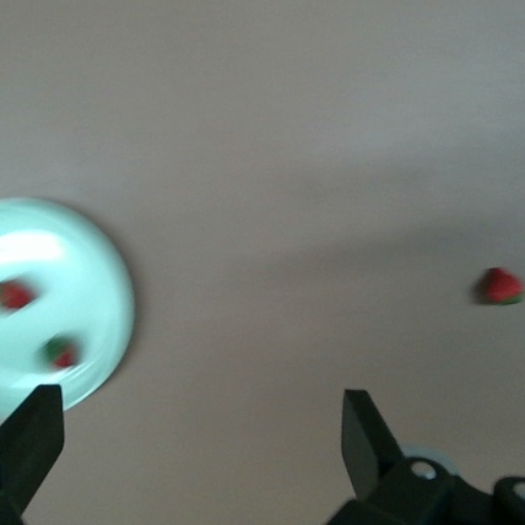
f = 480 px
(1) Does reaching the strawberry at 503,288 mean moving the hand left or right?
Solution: I'm going with right.
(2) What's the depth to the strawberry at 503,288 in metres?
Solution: 0.450 metres.
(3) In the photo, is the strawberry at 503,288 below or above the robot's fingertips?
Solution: The strawberry at 503,288 appears above the robot's fingertips in the photo.
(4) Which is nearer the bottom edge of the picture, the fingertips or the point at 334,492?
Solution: The point at 334,492 is closer to the bottom edge than the fingertips.
